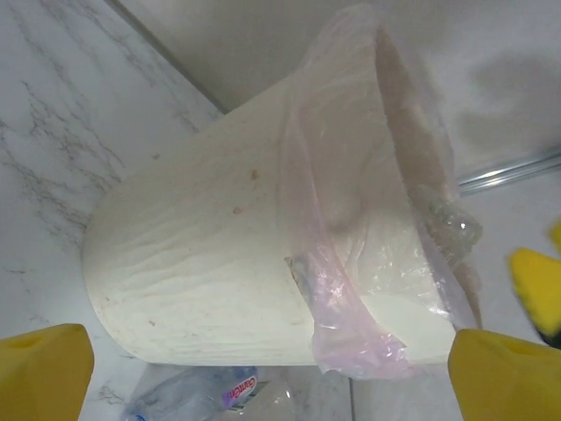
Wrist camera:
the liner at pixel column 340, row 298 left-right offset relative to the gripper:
1.5 inches right
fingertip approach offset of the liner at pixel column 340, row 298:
3.8 inches
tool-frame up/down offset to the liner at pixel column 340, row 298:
2.5 inches down
